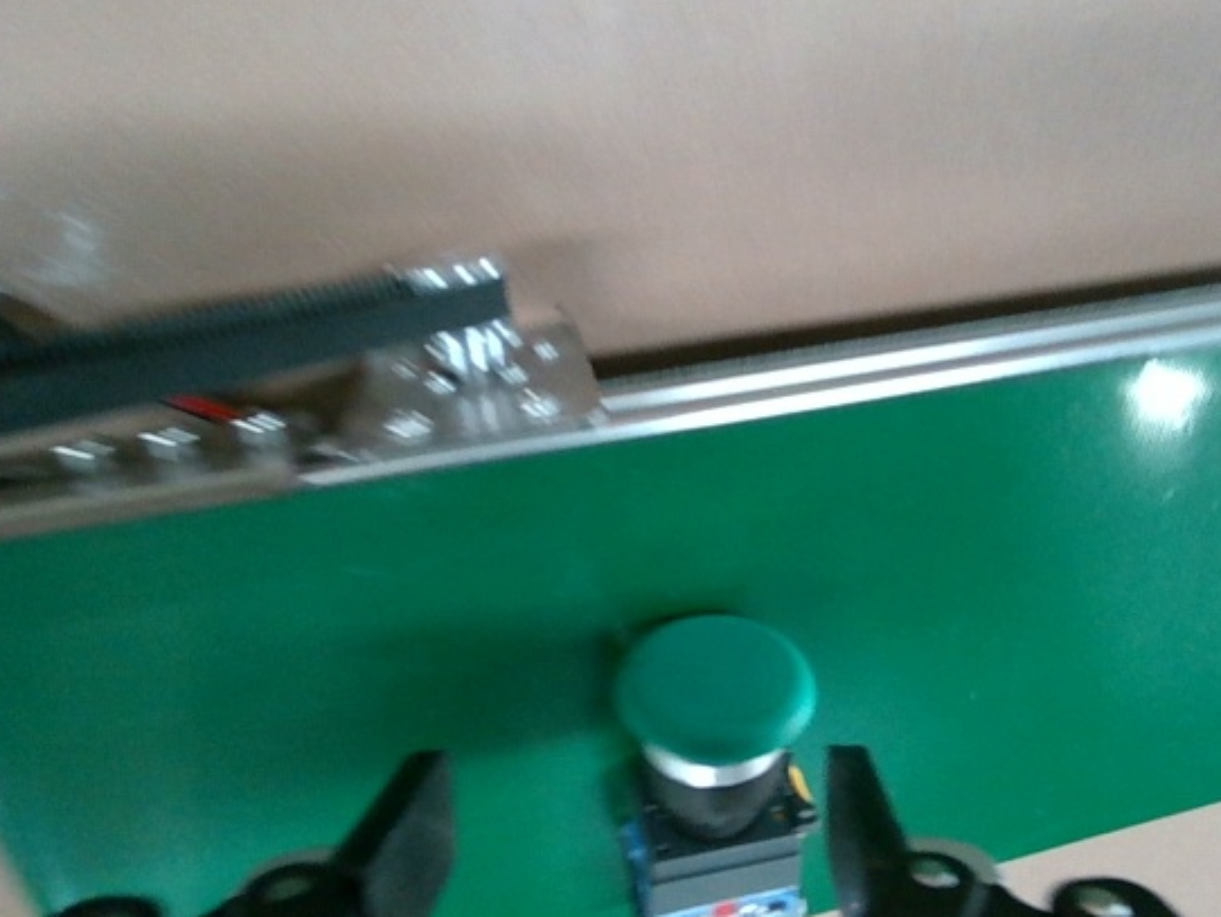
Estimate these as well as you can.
The green button: how wide in metres?
Answer:
0.041 m
